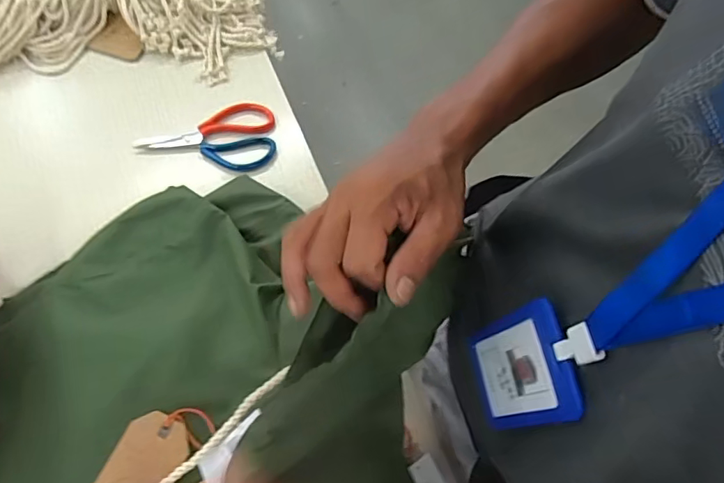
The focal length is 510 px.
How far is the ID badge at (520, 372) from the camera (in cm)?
32.8
